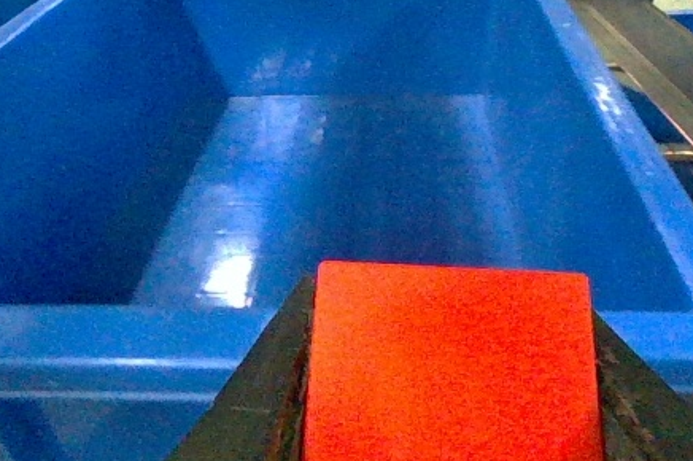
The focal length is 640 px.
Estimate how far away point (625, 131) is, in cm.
27.1
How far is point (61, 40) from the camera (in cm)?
43.2
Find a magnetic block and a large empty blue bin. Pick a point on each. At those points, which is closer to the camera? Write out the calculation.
Magnetic block: at (447, 388), depth: about 7.5 cm
Large empty blue bin: at (329, 169), depth: about 56.2 cm
Depths: 7.5 < 56.2
Closer to the camera: magnetic block
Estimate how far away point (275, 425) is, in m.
0.07
